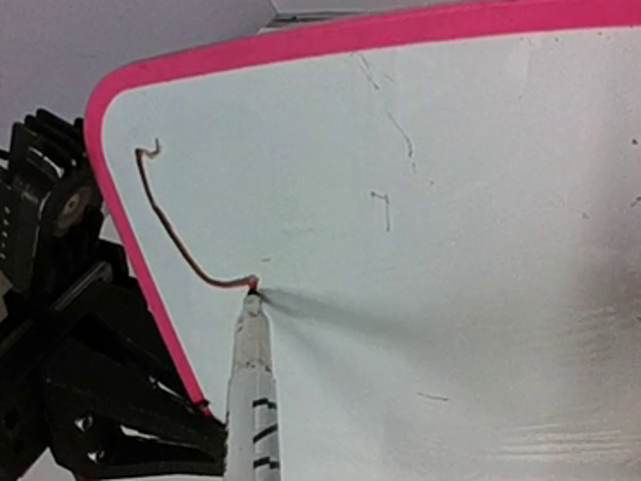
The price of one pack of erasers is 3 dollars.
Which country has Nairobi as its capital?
Kenya
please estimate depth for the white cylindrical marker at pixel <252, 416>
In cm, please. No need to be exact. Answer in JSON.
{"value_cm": 11}
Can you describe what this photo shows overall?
A white marker with dark stripes is touching a whiteboard that has a bright pink border, at the end of a curved dark reddish line. Black mechanical parts are visible on the left, and a few faint marks and smudges are scattered over the board.
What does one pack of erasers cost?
3 dollars
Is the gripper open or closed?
Can't tell; its jaws aren't clearly visible
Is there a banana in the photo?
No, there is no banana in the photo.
